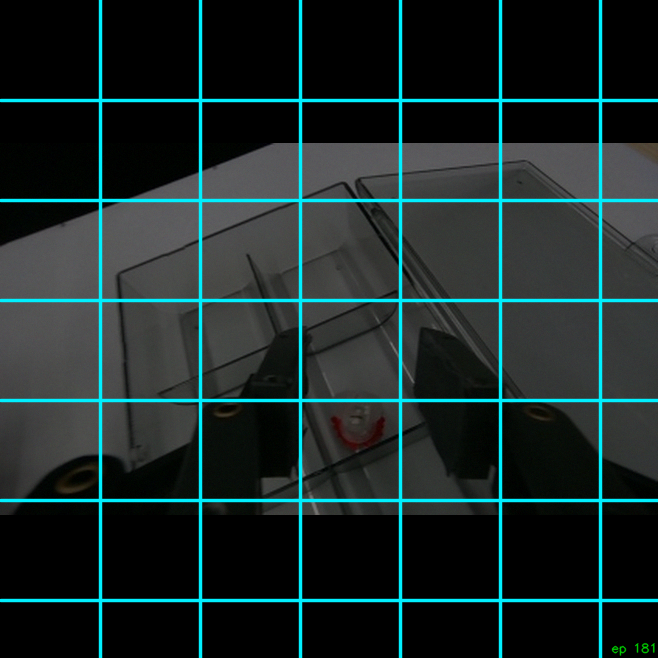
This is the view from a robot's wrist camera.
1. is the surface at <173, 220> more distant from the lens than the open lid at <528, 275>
yes
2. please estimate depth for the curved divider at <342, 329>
6.6 in
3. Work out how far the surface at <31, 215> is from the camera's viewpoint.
10.7 in
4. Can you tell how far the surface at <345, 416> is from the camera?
5.8 in
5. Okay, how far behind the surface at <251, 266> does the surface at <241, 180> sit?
3.1 in
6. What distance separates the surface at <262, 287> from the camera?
7.1 in
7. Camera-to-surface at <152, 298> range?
7.2 in
